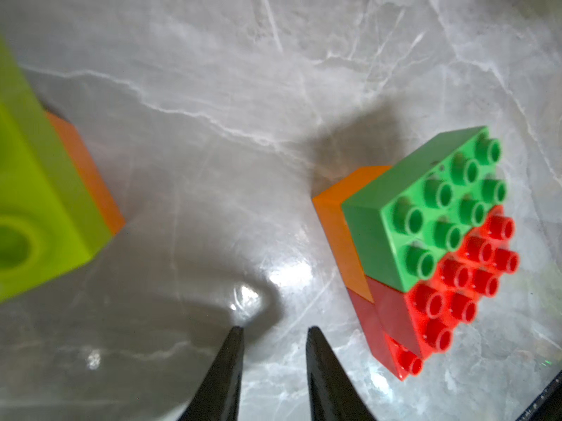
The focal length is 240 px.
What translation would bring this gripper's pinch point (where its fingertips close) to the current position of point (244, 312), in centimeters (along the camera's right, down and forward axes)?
(-1.3, -0.9, 0.5)

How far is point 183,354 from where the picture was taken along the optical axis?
0.301 feet

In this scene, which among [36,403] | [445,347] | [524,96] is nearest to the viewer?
[36,403]

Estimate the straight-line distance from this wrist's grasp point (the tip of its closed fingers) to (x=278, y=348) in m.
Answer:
0.018

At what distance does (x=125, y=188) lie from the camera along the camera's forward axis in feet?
0.254

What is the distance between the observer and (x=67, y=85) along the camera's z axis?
68 millimetres

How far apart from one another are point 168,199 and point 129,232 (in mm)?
16

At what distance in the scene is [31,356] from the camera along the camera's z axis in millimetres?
72

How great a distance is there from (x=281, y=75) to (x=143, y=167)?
6.2 cm

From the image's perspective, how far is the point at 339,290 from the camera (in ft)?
0.400

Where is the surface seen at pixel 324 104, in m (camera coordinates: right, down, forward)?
(0.019, -0.045, 0.106)

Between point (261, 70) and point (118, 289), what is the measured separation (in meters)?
0.092

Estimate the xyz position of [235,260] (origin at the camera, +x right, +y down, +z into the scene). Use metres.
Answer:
(-0.019, 0.019, 0.097)

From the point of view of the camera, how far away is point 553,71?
0.622ft

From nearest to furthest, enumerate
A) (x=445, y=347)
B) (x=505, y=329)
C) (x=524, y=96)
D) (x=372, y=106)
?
(x=445, y=347)
(x=372, y=106)
(x=524, y=96)
(x=505, y=329)

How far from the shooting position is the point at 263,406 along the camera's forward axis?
0.363 feet

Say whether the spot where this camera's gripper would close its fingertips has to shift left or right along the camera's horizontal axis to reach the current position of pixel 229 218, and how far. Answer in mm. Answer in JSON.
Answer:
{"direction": "left", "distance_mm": 18}

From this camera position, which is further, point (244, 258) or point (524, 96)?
point (524, 96)

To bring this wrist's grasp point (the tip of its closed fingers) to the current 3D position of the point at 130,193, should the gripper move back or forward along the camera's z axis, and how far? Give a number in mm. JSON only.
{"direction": "back", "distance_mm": 18}

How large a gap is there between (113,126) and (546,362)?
40.4 cm

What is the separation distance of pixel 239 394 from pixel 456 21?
210 millimetres

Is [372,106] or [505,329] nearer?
[372,106]

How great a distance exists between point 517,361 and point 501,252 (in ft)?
0.657

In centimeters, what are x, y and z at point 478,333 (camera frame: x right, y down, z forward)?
(15.1, 8.8, 18.7)

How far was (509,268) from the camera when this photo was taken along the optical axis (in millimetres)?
104

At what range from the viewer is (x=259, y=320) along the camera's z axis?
10.4 centimetres
